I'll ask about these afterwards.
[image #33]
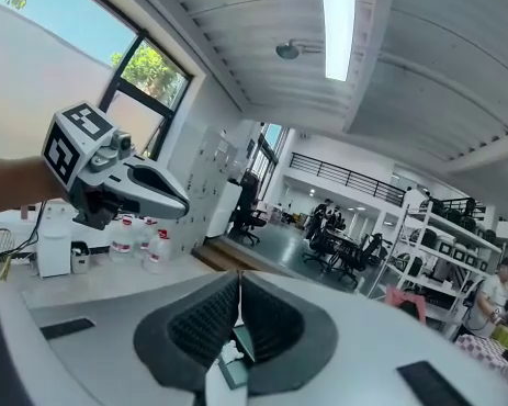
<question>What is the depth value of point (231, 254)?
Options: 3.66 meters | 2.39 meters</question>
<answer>3.66 meters</answer>
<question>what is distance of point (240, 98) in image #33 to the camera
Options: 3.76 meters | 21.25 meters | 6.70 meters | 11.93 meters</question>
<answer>3.76 meters</answer>
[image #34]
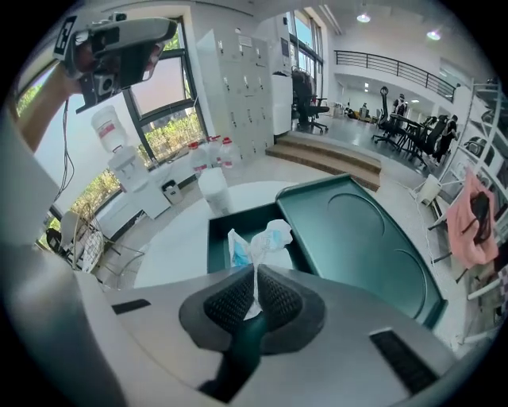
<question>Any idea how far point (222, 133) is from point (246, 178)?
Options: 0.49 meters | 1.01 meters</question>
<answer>1.01 meters</answer>
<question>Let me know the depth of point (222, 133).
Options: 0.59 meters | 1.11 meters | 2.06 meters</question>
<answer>2.06 meters</answer>
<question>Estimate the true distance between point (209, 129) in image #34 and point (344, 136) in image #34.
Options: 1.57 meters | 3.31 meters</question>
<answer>3.31 meters</answer>
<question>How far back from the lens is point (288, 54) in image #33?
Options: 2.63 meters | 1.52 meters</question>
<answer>1.52 meters</answer>
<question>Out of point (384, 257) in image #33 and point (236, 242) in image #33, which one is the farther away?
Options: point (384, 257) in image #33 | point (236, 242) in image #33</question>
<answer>point (384, 257) in image #33</answer>
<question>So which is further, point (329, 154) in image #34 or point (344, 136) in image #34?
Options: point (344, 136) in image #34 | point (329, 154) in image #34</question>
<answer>point (344, 136) in image #34</answer>
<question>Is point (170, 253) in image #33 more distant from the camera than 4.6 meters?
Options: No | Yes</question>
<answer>No</answer>
